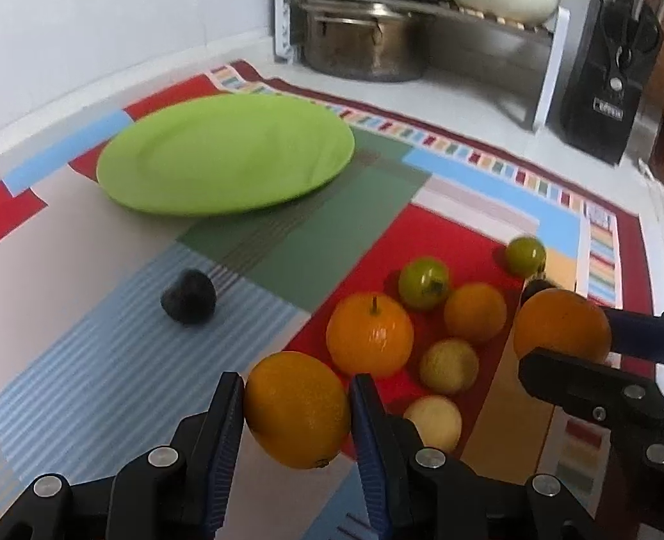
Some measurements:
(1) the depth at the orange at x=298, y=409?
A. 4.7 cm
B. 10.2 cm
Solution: B
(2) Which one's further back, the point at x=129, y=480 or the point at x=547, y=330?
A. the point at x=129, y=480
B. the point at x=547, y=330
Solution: B
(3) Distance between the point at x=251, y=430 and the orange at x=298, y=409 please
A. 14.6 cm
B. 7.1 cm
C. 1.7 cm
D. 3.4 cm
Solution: C
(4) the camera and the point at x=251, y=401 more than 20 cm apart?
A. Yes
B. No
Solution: B
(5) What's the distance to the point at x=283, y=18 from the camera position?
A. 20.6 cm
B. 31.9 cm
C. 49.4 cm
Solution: C
